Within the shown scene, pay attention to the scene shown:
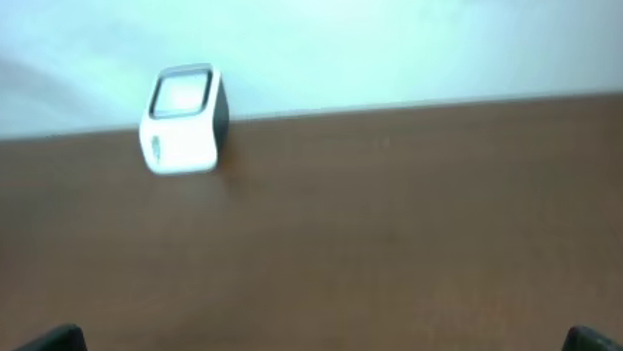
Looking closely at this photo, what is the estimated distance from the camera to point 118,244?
1.536ft

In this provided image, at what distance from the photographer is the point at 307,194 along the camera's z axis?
49.7cm

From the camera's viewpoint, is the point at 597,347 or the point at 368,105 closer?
the point at 597,347

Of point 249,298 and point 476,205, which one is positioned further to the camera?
point 476,205

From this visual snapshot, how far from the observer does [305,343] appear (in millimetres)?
335

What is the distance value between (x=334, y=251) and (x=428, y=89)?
314mm

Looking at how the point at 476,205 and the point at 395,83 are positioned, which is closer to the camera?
the point at 476,205

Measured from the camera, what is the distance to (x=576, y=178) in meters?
0.457

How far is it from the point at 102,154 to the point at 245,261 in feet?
1.115

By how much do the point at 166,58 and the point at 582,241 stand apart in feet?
1.809

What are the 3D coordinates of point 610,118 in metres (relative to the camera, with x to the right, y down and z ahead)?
(0.356, -0.068, 0.545)

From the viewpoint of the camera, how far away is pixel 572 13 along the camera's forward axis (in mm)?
555

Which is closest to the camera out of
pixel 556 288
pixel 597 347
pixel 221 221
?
pixel 597 347

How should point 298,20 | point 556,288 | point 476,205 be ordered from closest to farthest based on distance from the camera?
point 556,288, point 476,205, point 298,20

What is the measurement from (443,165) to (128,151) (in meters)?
0.420

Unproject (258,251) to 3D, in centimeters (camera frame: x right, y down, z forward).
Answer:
(-4.9, 7.0, 43.0)

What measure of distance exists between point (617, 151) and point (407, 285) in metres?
0.298

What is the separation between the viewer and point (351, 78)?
637 mm

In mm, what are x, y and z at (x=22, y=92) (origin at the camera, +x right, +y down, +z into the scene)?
(-436, -125, 703)

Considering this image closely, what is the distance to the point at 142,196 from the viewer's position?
1.759 feet

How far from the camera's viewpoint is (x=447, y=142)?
548 mm

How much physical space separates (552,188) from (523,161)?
5.6 cm

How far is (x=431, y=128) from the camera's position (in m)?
0.585
